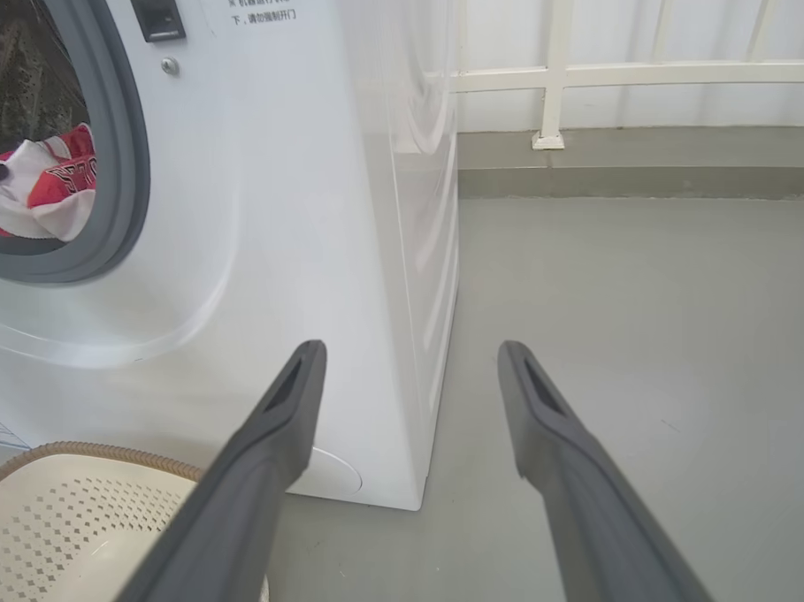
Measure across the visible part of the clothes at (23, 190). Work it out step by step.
True span: about 7.2 cm
Edges: (12, 150), (38, 238)
Apparent span = sqrt((38 - 12)^2 + (238 - 150)^2) = 92 px
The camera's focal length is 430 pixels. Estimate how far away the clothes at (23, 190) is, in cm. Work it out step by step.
Distance = focal length * true span / apparent span = 430 * 7.2 / 92 = 33.7 cm
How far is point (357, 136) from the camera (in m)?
0.205
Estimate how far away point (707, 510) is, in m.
0.438
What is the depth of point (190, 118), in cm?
23.1
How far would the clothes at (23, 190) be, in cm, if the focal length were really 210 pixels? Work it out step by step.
Distance = focal length * true span / apparent span = 210 * 7.2 / 92 = 16.4 cm
